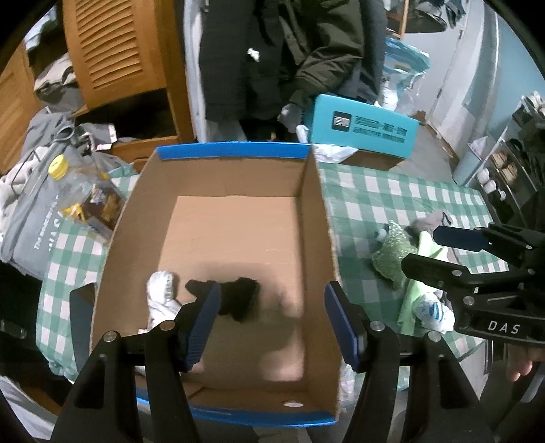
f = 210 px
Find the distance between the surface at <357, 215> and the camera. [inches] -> 13.2
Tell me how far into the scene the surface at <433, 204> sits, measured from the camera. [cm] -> 37.3
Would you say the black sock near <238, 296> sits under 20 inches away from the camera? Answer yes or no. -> Yes.
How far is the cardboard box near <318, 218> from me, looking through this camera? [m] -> 0.226
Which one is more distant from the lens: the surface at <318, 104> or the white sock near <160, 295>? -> surface at <318, 104>
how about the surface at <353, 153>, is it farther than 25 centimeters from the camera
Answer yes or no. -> Yes.
